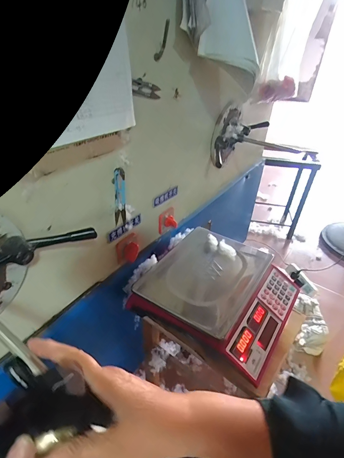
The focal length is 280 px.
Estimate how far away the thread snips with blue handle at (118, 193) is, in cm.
54.9
